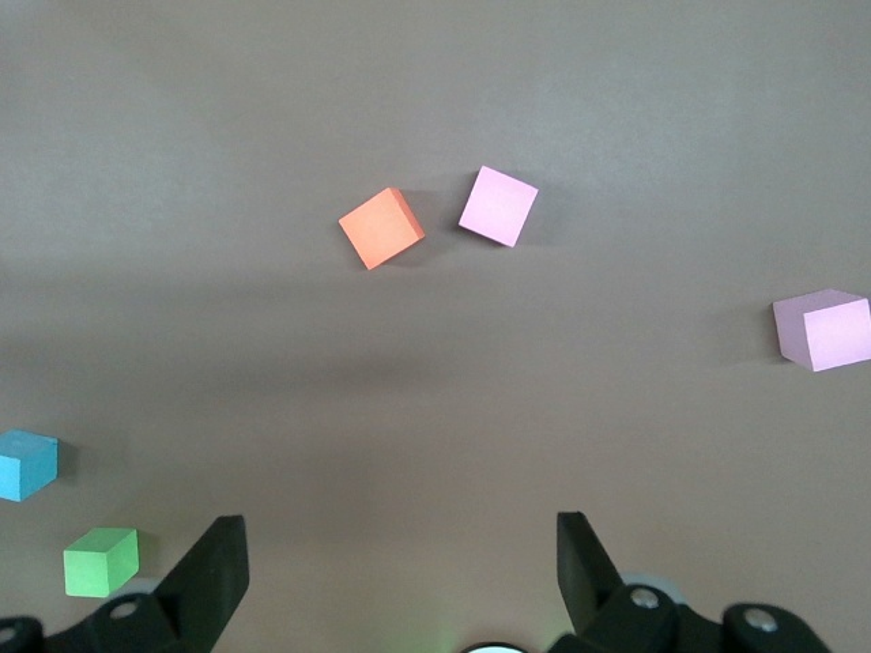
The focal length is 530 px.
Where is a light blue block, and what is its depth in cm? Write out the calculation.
Position in the image: (29, 455)
Opposite edges: (29, 433), (29, 495)
Apparent size = 495 - 433 = 62 px
True size ≈ 7.8 cm
Depth = focal length * true size / apparent size = 530 * 7.8 / 62 = 66.7 cm
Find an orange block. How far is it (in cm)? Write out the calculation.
Position in the image: (383, 227)
Opposite edges: (352, 245), (410, 209)
Apparent size = sqrt((410 - 352)^2 + (245 - 209)^2) = 68 px
True size ≈ 6.9 cm
Depth = focal length * true size / apparent size = 530 * 6.9 / 68 = 53.8 cm
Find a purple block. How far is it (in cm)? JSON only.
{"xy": [824, 327], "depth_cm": 51.0}
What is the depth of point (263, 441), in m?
0.659
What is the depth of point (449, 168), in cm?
56.6
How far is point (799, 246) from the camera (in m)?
0.550
